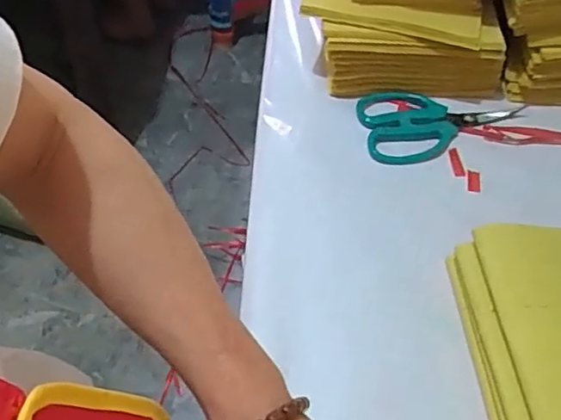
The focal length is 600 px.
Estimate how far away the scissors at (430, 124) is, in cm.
54.7
